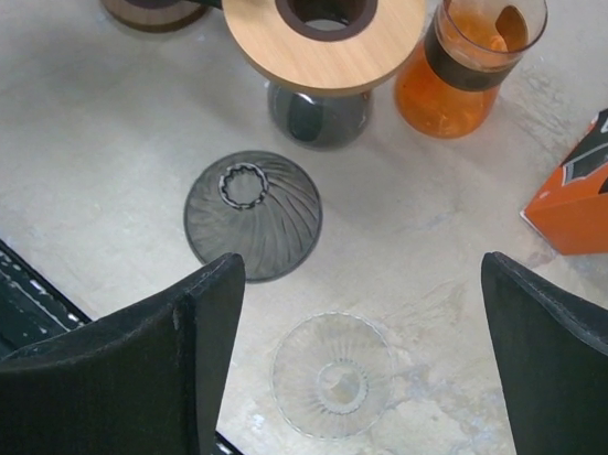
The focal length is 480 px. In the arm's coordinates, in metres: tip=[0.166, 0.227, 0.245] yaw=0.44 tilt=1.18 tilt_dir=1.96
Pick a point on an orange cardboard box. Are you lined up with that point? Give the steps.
Orange cardboard box: pixel (584, 213)
Spot straight below the gripper: (330, 314)
Gap right in the picture ≈ 0.180 m
Gap up in the picture ≈ 0.068 m
Picture right, in the arm's axes = (cos(yaw), sin(yaw)) = (cos(0.44), sin(0.44)) = (0.905, 0.426)
Picture up, in the arm's axes = (-sin(yaw), cos(yaw)) = (-0.426, 0.905)
Move = gap right · picture right + gap up · picture up = 0.180 · (0.905, 0.426) + 0.068 · (-0.426, 0.905) = (0.134, 0.138) m
Goal = tip + move = (0.166, 0.227) + (0.134, 0.138) = (0.300, 0.365) m
Distance to move = √(0.134² + 0.138²) = 0.192 m
Lined up (within 0.02 m)? 0.192 ≥ 0.02, so no
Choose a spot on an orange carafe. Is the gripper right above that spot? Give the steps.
Orange carafe: pixel (490, 17)
Spot straight below the gripper: (330, 314)
Gap right in the picture ≈ 0.113 m
Gap up in the picture ≈ 0.214 m
Picture right, in the arm's axes = (cos(yaw), sin(yaw)) = (cos(0.44), sin(0.44)) = (0.905, 0.426)
Picture up, in the arm's axes = (-sin(yaw), cos(yaw)) = (-0.426, 0.905)
Move = gap right · picture right + gap up · picture up = 0.113 · (0.905, 0.426) + 0.214 · (-0.426, 0.905) = (0.011, 0.242) m
Goal = tip + move = (0.166, 0.227) + (0.011, 0.242) = (0.177, 0.469) m
Distance to move = √(0.011² + 0.242²) = 0.242 m
Lined up (within 0.02 m)? 0.242 ≥ 0.02, so no
